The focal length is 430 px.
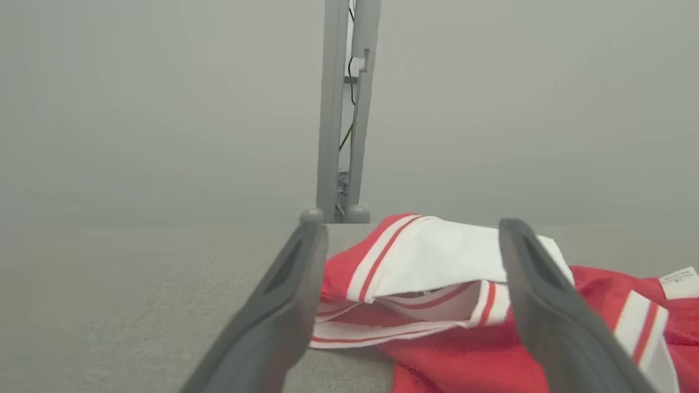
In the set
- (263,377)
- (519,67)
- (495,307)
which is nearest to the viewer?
(263,377)

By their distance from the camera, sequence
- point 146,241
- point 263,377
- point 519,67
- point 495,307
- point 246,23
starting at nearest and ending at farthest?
point 263,377, point 495,307, point 146,241, point 246,23, point 519,67

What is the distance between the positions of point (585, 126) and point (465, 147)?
22.4 cm

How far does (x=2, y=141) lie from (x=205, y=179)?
0.835ft

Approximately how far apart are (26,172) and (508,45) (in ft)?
2.328

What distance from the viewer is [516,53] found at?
0.647 metres

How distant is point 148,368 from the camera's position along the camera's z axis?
25.5cm

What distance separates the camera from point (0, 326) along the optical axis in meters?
0.284

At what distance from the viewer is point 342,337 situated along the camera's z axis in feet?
0.874

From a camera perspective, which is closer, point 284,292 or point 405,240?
point 284,292

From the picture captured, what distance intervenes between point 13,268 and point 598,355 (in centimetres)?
39.6

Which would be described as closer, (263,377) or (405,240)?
(263,377)

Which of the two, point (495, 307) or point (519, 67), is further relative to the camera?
point (519, 67)

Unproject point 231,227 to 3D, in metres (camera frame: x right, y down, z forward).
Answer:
(-0.106, 0.029, 0.418)

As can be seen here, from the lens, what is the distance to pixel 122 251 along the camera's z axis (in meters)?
0.369

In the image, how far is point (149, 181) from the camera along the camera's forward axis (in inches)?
26.56

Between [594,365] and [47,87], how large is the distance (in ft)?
2.321

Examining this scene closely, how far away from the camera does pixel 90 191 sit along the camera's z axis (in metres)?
0.673

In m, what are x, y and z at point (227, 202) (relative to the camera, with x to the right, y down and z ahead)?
(-0.184, 0.010, 0.702)

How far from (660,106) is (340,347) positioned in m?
0.766

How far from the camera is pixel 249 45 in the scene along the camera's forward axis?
60.7 cm

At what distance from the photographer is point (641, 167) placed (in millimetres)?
760

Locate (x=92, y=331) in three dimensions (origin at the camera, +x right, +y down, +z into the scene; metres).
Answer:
(-0.154, 0.082, 0.281)
